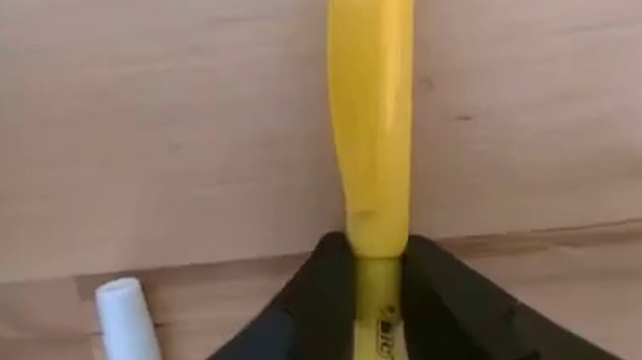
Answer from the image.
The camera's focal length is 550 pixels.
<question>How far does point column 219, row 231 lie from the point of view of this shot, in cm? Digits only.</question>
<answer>11</answer>
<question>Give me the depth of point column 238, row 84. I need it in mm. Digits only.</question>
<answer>101</answer>
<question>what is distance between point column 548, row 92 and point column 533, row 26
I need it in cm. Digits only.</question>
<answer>1</answer>
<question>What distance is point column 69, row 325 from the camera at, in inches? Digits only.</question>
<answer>5</answer>
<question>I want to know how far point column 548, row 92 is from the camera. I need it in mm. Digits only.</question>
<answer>94</answer>
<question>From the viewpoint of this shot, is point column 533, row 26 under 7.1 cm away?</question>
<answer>No.</answer>
